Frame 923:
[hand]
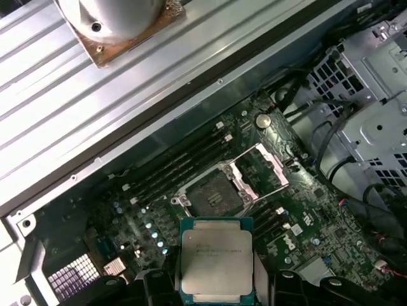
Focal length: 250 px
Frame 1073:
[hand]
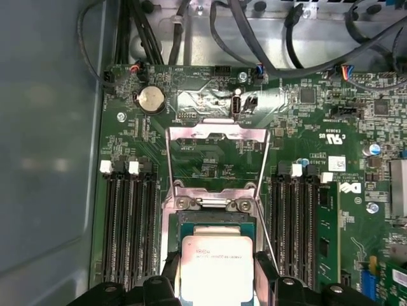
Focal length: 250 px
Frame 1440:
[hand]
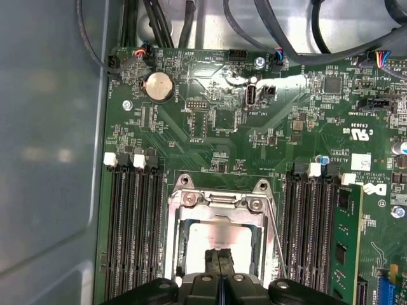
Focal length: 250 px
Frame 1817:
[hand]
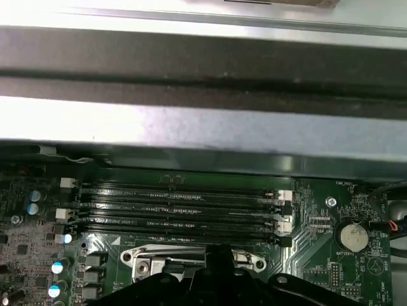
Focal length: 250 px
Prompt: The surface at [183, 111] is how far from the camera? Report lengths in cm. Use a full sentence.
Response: The range from the camera to the surface at [183, 111] is 3.9 cm.

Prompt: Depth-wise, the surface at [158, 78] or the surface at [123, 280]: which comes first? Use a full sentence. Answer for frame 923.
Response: Measured from the camera, the closer of the surface at [158, 78] and the surface at [123, 280] is the surface at [123, 280].

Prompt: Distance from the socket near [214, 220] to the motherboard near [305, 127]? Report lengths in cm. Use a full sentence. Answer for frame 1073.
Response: The motherboard near [305, 127] and the socket near [214, 220] are 10.4 cm apart.

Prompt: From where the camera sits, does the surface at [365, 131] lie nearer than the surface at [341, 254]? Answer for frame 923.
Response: Yes

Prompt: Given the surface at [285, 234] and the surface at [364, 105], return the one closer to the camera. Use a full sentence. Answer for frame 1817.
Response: Of the surface at [364, 105] and the surface at [285, 234], the one nearer the lens is the surface at [364, 105].

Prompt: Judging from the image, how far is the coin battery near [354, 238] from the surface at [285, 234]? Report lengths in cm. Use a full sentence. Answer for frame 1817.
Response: Measured in 3D, the distance from the coin battery near [354, 238] to the surface at [285, 234] is 5.4 cm.

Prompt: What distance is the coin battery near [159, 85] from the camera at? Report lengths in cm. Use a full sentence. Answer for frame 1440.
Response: Looking through the camera, the coin battery near [159, 85] is about 17.9 cm away.

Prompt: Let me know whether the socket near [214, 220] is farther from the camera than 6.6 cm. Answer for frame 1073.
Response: Yes

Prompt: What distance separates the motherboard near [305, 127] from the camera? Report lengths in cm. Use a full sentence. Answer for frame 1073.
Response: The motherboard near [305, 127] lies at roughly 19.6 cm from the camera.

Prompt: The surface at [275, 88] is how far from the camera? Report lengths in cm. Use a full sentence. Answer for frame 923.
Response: From where the picture was taken, the surface at [275, 88] is about 36.7 cm away.

